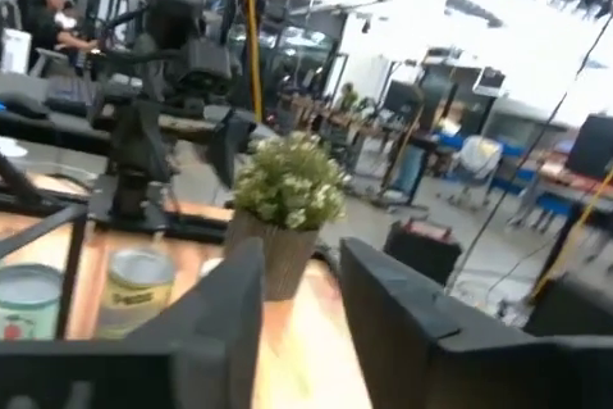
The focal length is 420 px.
Determine the displacement, expressed in the gripper frame, that brings the fingertips to the can near (23, 285). (in cm) Format: JSON Count right and down and forward as positive.
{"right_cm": -21.5, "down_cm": 14.7, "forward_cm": 19.6}

